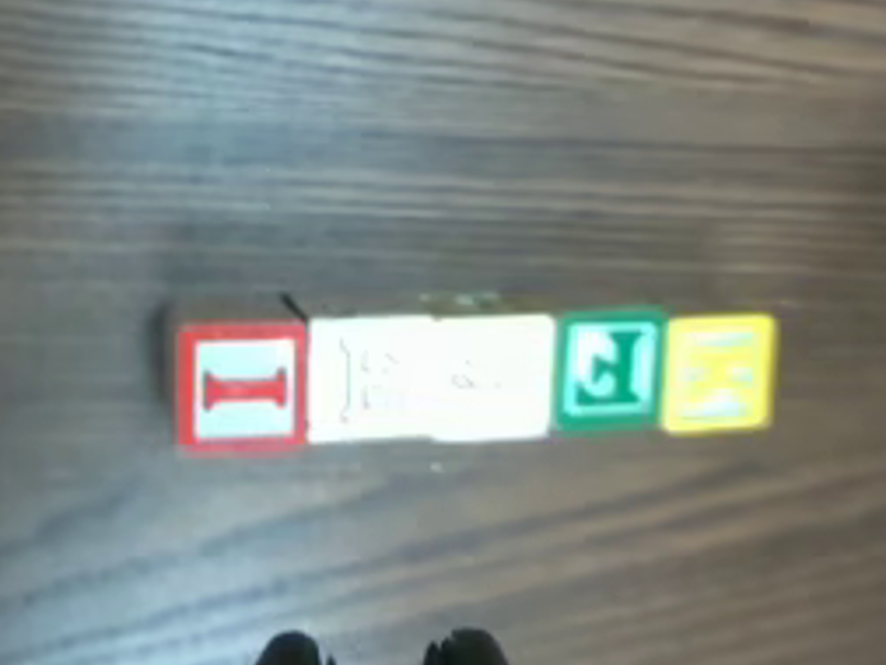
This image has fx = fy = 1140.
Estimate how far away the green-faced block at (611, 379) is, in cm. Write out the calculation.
Physical span ≈ 3.0 cm
Edges: (611, 309), (611, 428)
Span in pixels = 428 - 309 = 119 px
Distance = focal length × physical span / span in pixels = 1140 × 3.0 / 119 = 28.7 cm
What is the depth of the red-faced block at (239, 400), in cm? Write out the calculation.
Physical span ≈ 3.0 cm
Edges: (239, 323), (239, 453)
Span in pixels = 453 - 323 = 130 px
Distance = focal length × physical span / span in pixels = 1140 × 3.0 / 130 = 26.3 cm
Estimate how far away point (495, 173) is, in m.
0.294
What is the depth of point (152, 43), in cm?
26.7
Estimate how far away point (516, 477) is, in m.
0.313
